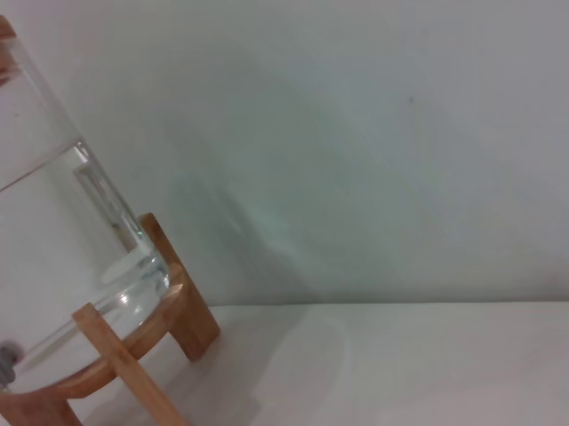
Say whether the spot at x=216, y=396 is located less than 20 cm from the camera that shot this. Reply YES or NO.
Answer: NO
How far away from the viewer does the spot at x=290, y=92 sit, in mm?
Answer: Approx. 400 mm
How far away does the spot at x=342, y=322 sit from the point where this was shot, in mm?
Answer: Approx. 471 mm
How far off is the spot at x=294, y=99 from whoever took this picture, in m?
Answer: Approx. 0.402 m
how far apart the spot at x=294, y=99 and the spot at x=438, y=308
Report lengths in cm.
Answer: Approx. 20.0 cm
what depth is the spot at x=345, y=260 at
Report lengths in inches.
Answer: Approx. 18.5 in
